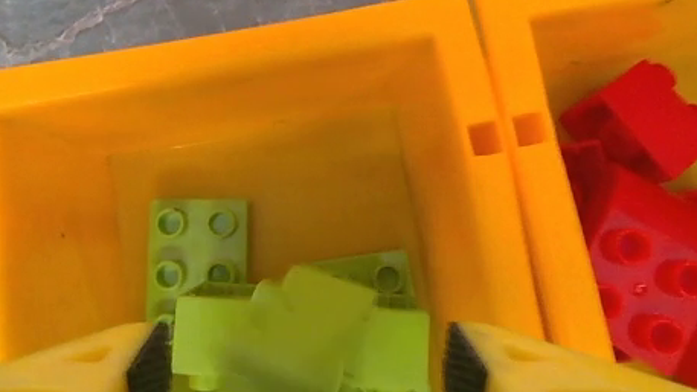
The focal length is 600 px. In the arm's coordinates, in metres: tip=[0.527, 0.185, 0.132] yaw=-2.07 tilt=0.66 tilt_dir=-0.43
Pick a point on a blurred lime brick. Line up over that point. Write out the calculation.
Blurred lime brick: at (292, 354)
Spot straight below the gripper: (320, 313)
Offset right in the picture ≈ -0.007 m
Offset up in the picture ≈ -0.011 m
Picture right, in the arm's axes = (cos(yaw), sin(yaw)) = (cos(-2.07), sin(-2.07)) = (-0.479, -0.878)
Picture up, in the arm's axes = (-sin(yaw), cos(yaw)) = (0.878, -0.479)
Move = offset right × picture right + offset up × picture up = -0.007 × (-0.479, -0.878) + (-0.011) × (0.878, -0.479) = (-0.006, 0.011) m
New position = tip + move = (0.527, 0.185) + (-0.006, 0.011) = (0.521, 0.196) m
Length of the move = √((-0.006)² + 0.011²) = 0.013 m
Lined up already (within 0.02 m)? 0.013 < 0.02, so yes
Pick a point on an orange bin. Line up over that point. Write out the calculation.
Orange bin: at (208, 93)
Spot straight below the gripper: (320, 313)
Offset right in the picture ≈ -0.026 m
Offset up in the picture ≈ 0.052 m
Picture right, in the arm's axes = (cos(yaw), sin(yaw)) = (cos(-2.07), sin(-2.07)) = (-0.479, -0.878)
Picture up, in the arm's axes = (-sin(yaw), cos(yaw)) = (0.878, -0.479)
Move = offset right × picture right + offset up × picture up = -0.026 × (-0.479, -0.878) + 0.052 × (0.878, -0.479) = (0.058, -0.002) m
New position = tip + move = (0.527, 0.185) + (0.058, -0.002) = (0.585, 0.183) m
Length of the move = √(0.058² + (-0.002)²) = 0.058 m
Lined up already (within 0.02 m)? 0.058 ≥ 0.02, so no
